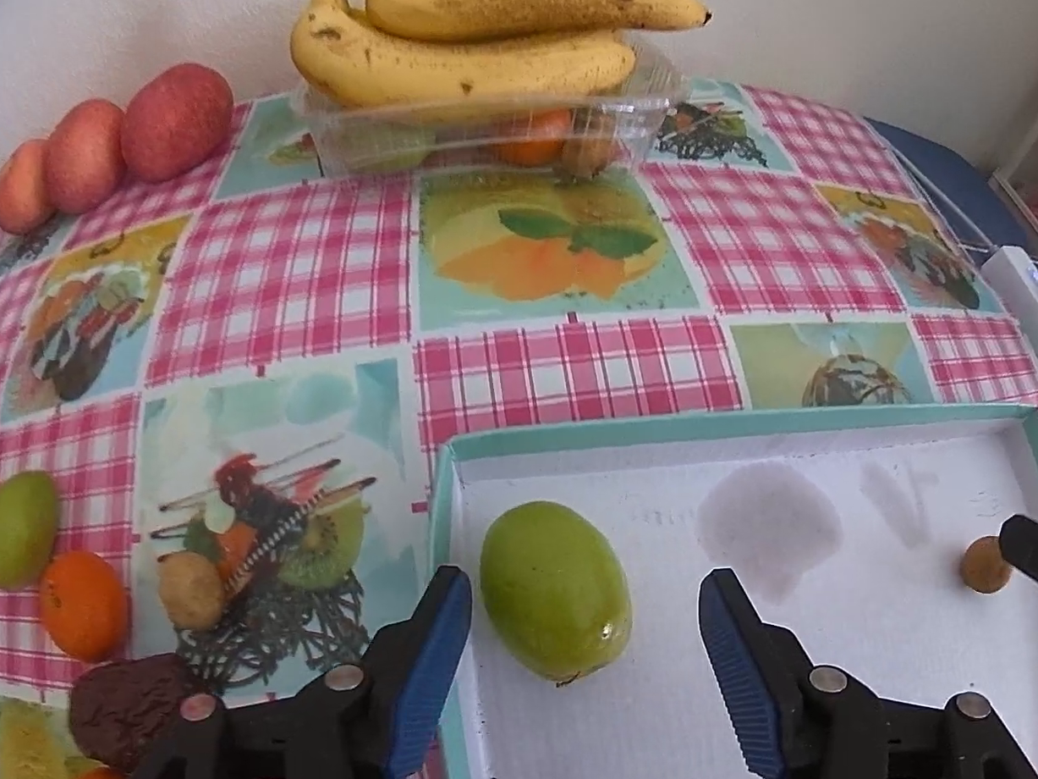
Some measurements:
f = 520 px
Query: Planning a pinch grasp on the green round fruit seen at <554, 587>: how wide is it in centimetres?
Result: 3.6
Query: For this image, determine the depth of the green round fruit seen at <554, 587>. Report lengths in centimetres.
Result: 12.3
